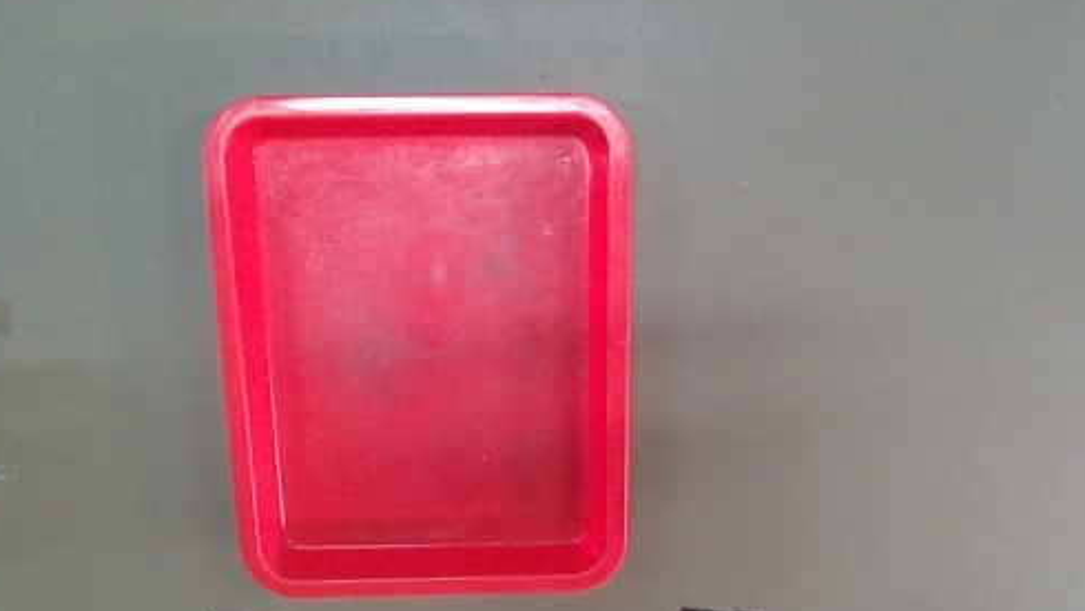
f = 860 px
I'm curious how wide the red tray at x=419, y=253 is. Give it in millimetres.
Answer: 263 millimetres
